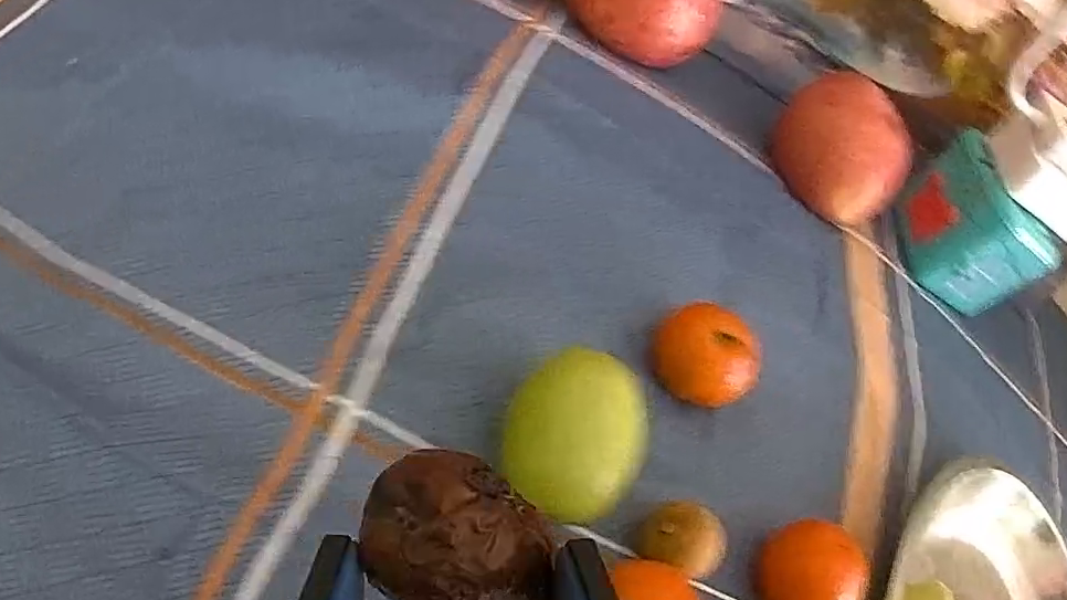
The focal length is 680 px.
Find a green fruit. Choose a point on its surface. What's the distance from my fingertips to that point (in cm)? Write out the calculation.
Where the fingertips would meet: pixel (447, 551), depth ≈ 13.1 cm
Green fruit: pixel (577, 418), depth ≈ 18.2 cm
Forward = object depth - fingertip depth = 18.2 - 13.1 = 5.1 cm
Right of the fingertips ≈ 3.5 cm
Down from the fingertips ≈ -2.3 cm
Straight-line distance = √(forward² + right² + down²) = √(5.1² + 3.5² + (-2.3)²) = 6.6 cm
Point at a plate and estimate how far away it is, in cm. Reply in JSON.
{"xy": [981, 533], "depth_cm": 26.0}
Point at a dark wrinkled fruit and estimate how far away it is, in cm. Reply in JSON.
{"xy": [453, 543], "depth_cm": 11.5}
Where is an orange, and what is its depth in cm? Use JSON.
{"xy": [705, 353], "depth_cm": 21.8}
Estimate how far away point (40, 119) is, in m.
0.20
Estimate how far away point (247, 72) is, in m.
0.23
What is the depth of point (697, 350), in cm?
21.9
